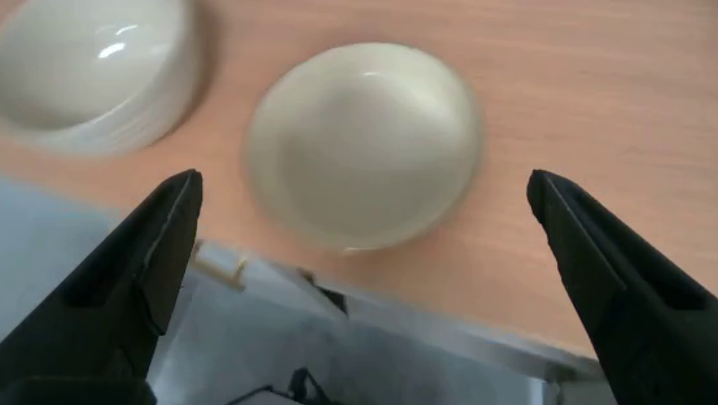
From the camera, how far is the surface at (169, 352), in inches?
Close to 40.7 inches.
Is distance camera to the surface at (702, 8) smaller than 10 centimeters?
No
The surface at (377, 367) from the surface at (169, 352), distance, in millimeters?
Somewhere around 511 millimeters.
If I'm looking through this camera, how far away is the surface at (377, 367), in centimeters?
Close to 98.4 centimeters.
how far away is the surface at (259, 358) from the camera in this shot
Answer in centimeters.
Somewhere near 103.0 centimeters.
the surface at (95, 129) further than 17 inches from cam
No
